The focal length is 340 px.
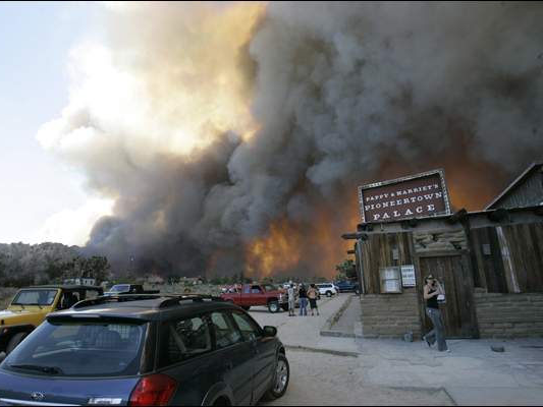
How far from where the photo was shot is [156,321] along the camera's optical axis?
2.85 meters

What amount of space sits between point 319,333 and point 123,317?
958 centimetres

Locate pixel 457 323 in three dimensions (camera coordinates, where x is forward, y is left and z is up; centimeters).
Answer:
(939, -500, -322)

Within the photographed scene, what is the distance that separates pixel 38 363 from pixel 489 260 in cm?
1024

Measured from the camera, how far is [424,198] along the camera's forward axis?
11.8 m

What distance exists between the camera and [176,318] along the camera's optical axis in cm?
309

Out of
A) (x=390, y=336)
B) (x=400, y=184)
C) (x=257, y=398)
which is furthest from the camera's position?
(x=400, y=184)

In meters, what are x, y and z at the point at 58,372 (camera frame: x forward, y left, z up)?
(2.56, 1.61, -1.28)

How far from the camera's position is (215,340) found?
3551 millimetres

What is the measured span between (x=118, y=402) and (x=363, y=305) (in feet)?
28.5

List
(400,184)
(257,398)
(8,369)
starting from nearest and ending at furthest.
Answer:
1. (8,369)
2. (257,398)
3. (400,184)

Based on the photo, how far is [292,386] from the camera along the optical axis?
570cm

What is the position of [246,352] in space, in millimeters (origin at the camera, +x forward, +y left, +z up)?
(4000, 299, -1738)

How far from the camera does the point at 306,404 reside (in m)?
4.84

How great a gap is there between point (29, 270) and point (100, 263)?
1507 inches

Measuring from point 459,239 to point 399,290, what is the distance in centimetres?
220

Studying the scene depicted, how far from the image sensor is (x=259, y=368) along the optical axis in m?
4.24

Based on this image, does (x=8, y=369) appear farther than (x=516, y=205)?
No

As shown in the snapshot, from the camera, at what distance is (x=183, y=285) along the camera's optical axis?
2495 inches

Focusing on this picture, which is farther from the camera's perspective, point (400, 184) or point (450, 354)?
point (400, 184)

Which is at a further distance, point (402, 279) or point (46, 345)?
point (402, 279)

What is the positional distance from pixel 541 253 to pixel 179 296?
945 cm

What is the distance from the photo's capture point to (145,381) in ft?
8.00
